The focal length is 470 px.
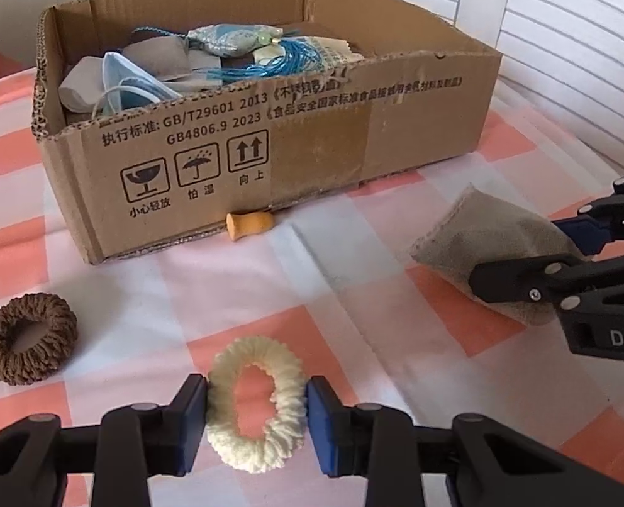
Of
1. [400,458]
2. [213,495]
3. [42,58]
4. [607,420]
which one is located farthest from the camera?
[42,58]

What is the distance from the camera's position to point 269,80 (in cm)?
19.0

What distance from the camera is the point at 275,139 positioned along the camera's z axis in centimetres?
21.3

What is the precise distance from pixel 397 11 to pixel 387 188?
5.98 inches

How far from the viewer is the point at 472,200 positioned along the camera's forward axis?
215mm

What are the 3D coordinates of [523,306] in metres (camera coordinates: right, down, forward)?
(0.097, 0.023, 0.198)

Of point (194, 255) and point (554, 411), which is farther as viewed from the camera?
point (194, 255)

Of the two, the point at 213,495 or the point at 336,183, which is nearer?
the point at 213,495

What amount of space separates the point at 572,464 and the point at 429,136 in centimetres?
22.2

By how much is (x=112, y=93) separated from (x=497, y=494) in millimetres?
229

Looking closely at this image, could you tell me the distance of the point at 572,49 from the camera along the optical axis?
38.5 cm

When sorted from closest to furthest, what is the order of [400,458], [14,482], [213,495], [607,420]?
[14,482], [400,458], [213,495], [607,420]

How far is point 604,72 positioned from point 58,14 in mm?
501

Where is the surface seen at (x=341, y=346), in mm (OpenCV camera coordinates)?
(13, 39, 197)

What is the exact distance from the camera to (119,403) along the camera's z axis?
16.9 centimetres

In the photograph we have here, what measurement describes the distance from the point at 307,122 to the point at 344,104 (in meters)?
0.02

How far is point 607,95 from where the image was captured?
0.38 meters

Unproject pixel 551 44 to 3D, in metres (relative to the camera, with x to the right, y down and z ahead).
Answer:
(0.248, -0.211, 0.398)

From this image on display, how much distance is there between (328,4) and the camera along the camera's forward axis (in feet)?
1.30

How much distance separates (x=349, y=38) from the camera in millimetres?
388

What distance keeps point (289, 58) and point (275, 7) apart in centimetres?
14.9

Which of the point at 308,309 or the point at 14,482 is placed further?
the point at 308,309

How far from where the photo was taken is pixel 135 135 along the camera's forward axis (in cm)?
17.4
